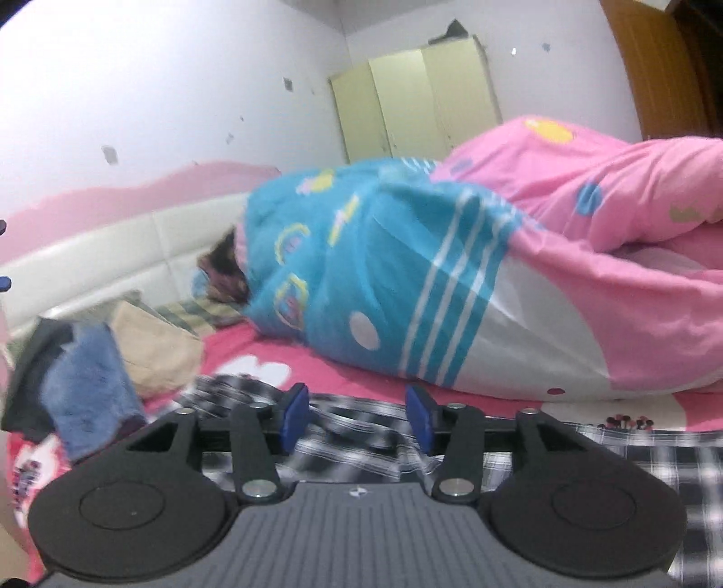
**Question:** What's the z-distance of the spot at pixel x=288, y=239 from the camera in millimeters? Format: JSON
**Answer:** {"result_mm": 806}

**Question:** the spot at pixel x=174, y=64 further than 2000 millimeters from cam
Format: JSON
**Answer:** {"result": false}

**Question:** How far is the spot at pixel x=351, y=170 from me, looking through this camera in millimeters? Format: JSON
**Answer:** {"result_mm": 893}

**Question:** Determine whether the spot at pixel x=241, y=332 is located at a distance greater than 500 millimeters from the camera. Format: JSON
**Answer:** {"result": true}

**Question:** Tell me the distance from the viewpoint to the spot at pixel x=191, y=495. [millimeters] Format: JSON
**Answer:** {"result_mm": 51}

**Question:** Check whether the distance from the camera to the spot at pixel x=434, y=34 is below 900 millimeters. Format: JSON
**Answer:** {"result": false}

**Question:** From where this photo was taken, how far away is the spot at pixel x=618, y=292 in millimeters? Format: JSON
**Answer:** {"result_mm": 241}

